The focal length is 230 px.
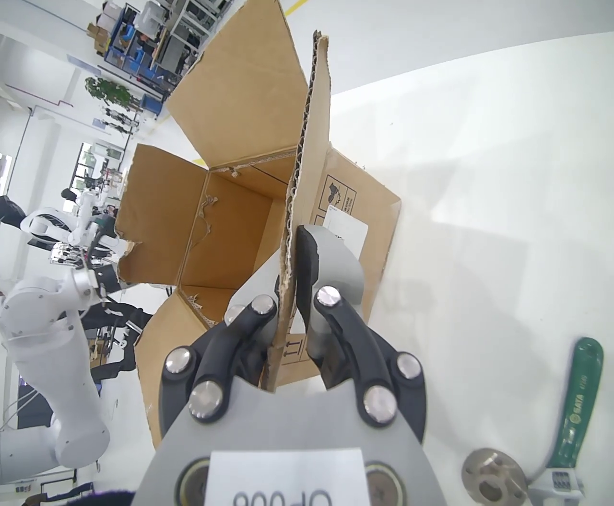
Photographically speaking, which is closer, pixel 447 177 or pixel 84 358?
pixel 447 177

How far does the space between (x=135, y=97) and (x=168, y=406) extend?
707.8 cm

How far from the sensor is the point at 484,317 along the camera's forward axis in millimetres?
224

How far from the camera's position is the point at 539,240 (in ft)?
0.67

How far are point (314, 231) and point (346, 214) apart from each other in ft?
0.34

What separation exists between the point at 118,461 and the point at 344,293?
4.44 meters

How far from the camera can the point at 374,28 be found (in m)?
1.24

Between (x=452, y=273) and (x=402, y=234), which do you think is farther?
(x=402, y=234)

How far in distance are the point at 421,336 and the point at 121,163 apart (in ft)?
23.88

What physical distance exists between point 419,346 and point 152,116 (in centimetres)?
710.4

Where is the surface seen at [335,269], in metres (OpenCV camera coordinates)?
(0.015, 0.011, 0.097)

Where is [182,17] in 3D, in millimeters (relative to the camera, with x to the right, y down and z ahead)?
(-2059, -3951, 3733)

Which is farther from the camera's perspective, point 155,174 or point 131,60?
point 131,60

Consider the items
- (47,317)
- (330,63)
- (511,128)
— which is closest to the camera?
(511,128)

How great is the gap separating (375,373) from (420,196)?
0.29 metres

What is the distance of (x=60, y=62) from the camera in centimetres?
439.6

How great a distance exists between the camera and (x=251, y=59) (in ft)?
0.58

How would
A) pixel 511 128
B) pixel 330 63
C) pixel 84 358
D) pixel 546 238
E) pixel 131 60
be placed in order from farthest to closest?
pixel 131 60
pixel 330 63
pixel 84 358
pixel 511 128
pixel 546 238

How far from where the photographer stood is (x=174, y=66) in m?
4.28

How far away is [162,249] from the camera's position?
1.236ft

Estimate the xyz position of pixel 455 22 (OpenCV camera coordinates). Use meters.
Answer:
(0.690, -0.977, 0.914)

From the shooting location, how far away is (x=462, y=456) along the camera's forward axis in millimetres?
209

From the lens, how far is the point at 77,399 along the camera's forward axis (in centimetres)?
39.3
